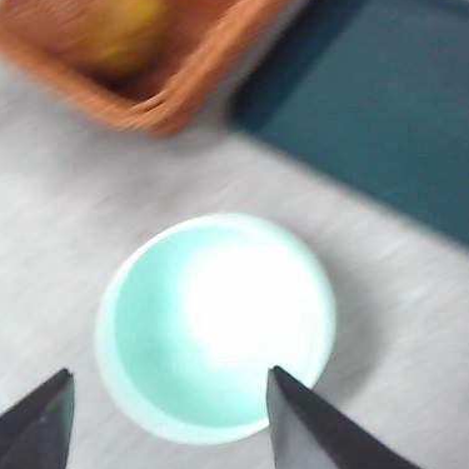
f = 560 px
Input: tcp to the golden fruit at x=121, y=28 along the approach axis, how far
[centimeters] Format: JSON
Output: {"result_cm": 32}
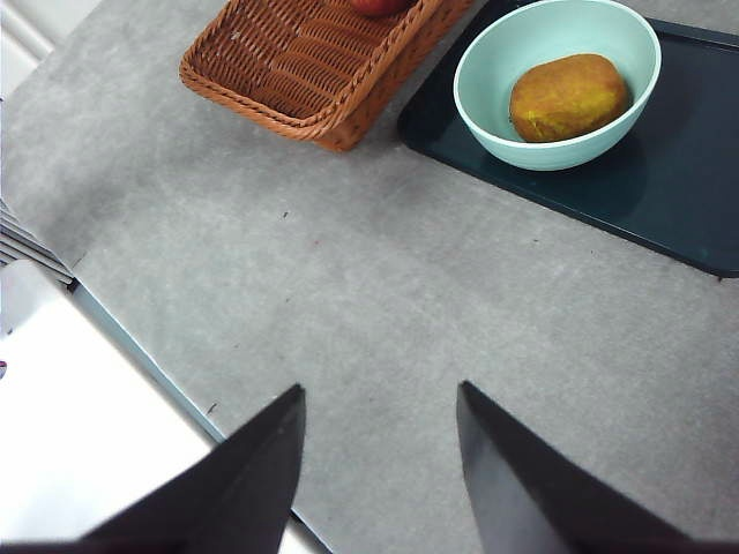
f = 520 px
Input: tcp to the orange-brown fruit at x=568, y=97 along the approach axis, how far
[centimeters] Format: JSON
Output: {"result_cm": 23}
